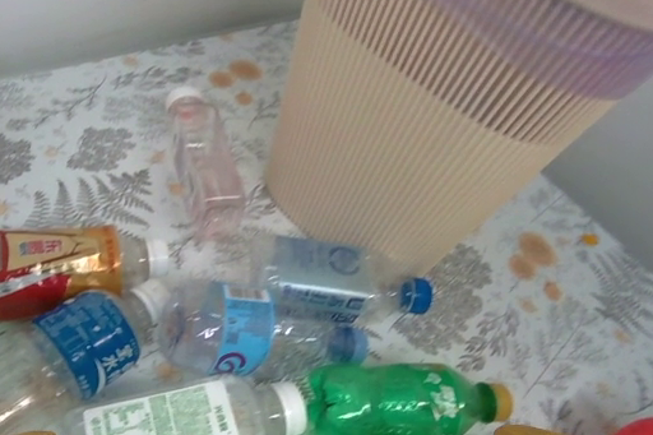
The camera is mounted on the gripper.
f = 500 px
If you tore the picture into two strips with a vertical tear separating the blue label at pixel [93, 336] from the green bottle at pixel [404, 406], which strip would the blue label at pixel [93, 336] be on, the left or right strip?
left
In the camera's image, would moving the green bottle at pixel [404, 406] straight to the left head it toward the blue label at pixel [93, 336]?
yes
